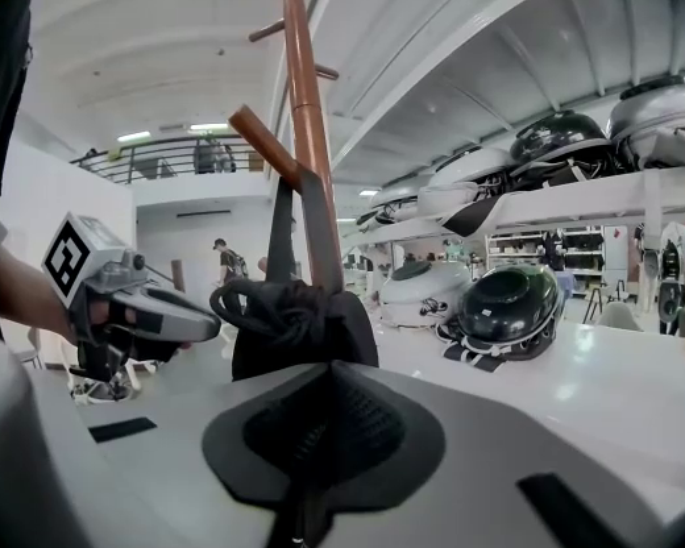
point x=352, y=161 vs point x=211, y=131, which is further away

point x=211, y=131

Give me the depth of point x=243, y=215. Measure in cm. A rough figure will do.

430 cm

Does point x=420, y=297 sit beyond the 36 cm mark from the camera? Return a boolean.

true

Estimate the distance from the camera to point x=443, y=324. Measure in cm. A rough figure will do.

83 cm

What's the range from the camera to point x=486, y=107? Measure in cm. A rough figure will do.

58 cm

How far off is point x=423, y=169 from whoever took this picture? Measure in cm. A rough figure will do.

132 cm

Calculate the distance from point x=420, y=297 to point x=423, y=169. Measure in cm. A rough figure will do.

102 cm

